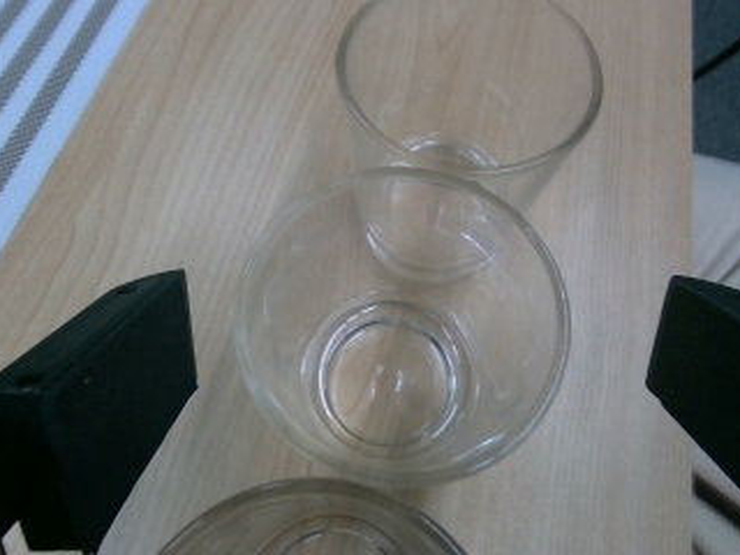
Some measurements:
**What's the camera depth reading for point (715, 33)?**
Approximately 1.096m

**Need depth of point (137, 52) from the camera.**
Approximately 0.254m

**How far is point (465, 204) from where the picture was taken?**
Approximately 0.133m

